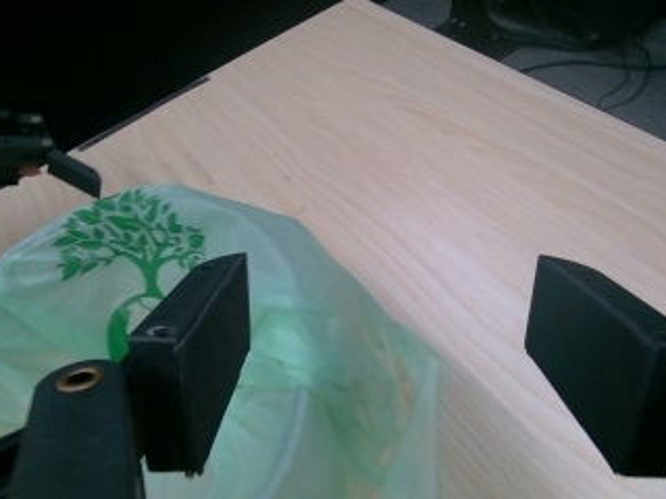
Input: Depth check: is the point at [463, 317] in front of the point at [92, 275] from the camera's point of view?
Output: No.
Input: Could you estimate how far the point at [117, 127] is from the camera?
Output: 21 inches.
Input: Which one is deeper in the image, the point at [9, 198] or the point at [113, 391]?
Output: The point at [9, 198].
Input: What's the z-distance of the point at [604, 358] from the camera?
Output: 3 inches.
Input: If I'm looking through this camera, how far away is the point at [13, 314]?
Output: 8 inches.
Input: how far is it the point at [13, 314] to the point at [604, 358]
Output: 9 inches.
Input: How far is the point at [113, 391] to the point at [463, 317]?
Output: 11 inches.
